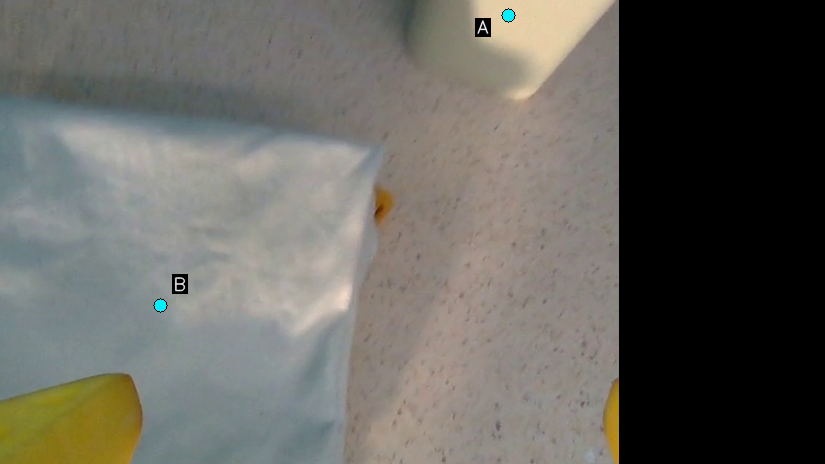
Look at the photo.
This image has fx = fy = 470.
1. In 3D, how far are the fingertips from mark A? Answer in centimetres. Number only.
29.5
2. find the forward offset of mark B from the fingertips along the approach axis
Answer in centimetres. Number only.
10.5
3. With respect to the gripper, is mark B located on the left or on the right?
left
